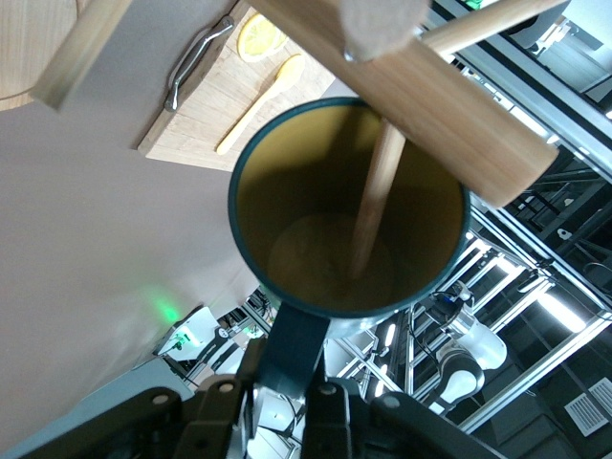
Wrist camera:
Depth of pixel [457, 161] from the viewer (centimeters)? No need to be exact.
11 cm

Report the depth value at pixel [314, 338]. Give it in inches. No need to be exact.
5 in

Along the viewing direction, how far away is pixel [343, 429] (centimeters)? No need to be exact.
9 cm

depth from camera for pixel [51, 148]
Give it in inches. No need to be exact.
13 in

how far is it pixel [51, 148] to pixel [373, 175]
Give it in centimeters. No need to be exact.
33 cm

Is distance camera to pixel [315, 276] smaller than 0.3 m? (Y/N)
Y

